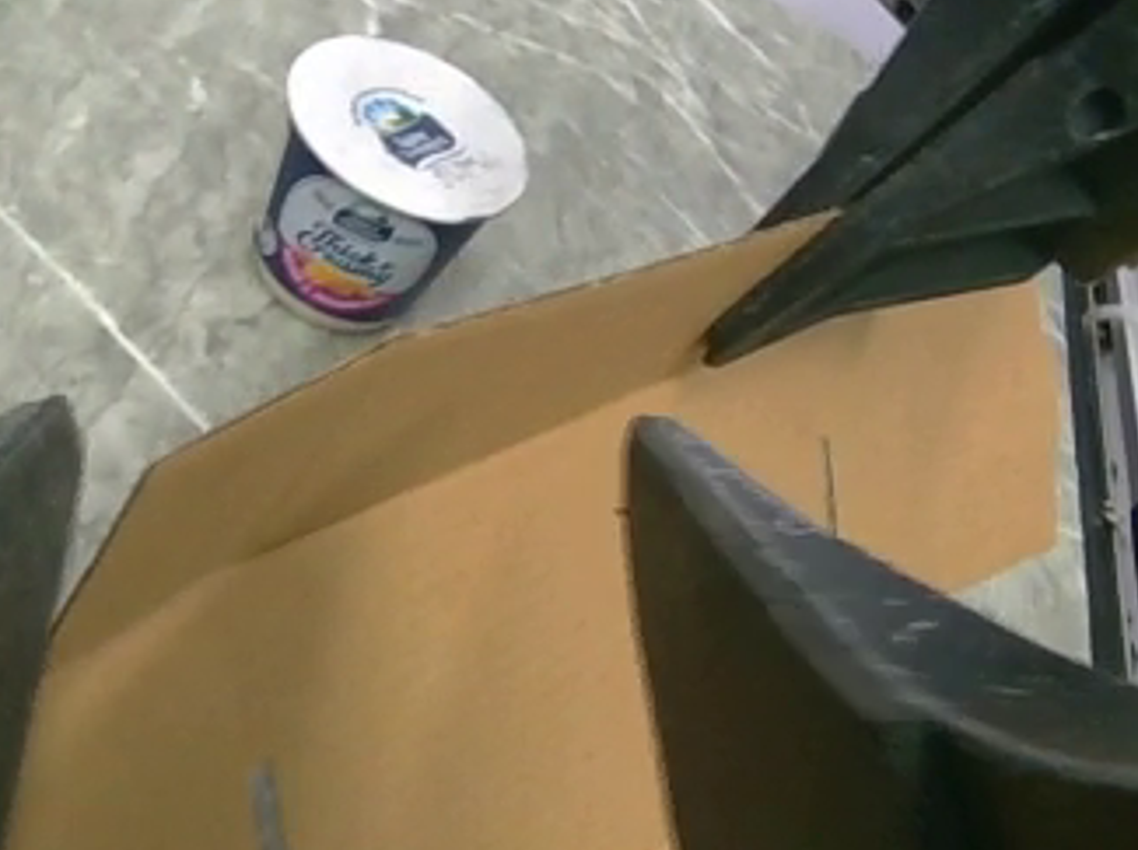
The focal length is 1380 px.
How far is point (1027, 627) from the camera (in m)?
0.452
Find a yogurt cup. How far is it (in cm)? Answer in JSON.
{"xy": [407, 159], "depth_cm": 37.8}
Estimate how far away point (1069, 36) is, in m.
0.224
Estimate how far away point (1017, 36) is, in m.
0.226
